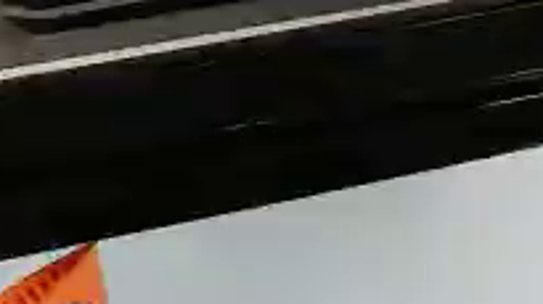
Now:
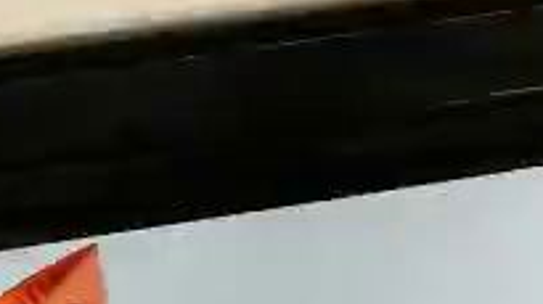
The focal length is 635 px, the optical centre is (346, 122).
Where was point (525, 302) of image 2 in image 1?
out of view
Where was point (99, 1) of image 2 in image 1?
out of view
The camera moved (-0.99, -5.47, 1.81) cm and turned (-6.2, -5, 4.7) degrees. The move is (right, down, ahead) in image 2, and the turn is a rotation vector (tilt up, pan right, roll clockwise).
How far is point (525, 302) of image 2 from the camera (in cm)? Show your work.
In image 1: out of view, so can't triangulate
Depth by eye ≈ 95.2 cm
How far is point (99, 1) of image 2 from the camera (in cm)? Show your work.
In image 1: out of view, so can't triangulate
Depth by eye ≈ 12.0 cm
